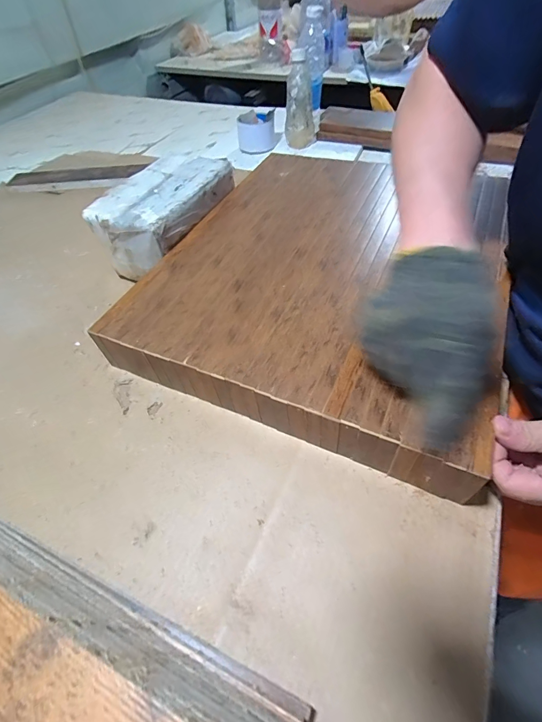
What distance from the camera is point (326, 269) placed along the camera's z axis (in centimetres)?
39.8

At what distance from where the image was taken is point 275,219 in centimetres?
47.5

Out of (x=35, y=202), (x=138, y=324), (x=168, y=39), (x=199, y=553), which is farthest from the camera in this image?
(x=168, y=39)

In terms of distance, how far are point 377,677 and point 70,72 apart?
1.622 m

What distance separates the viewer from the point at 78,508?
12.22 inches

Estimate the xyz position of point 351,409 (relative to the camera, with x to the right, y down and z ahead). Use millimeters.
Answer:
(66, 40, 282)

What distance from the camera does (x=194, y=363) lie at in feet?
1.076

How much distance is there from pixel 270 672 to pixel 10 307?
53.7 cm

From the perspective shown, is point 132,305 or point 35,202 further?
point 35,202

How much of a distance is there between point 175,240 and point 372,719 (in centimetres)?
48.8

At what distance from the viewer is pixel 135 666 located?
146mm

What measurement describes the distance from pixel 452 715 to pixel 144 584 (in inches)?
8.72

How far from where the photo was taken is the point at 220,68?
4.469 feet

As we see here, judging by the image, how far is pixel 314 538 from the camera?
280 millimetres

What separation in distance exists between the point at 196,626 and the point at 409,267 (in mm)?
310

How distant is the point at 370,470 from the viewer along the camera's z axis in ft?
1.019

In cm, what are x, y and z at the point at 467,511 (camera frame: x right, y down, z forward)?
(16.1, 12.4, 28.5)

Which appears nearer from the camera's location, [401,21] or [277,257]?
[277,257]

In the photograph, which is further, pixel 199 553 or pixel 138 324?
pixel 138 324

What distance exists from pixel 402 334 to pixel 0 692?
0.260 m

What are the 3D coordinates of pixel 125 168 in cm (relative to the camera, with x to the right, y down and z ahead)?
(-30.7, -40.6, 73.0)

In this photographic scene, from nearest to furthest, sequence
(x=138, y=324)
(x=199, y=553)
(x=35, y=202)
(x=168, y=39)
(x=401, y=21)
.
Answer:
(x=199, y=553)
(x=138, y=324)
(x=35, y=202)
(x=401, y=21)
(x=168, y=39)

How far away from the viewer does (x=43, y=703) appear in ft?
0.414
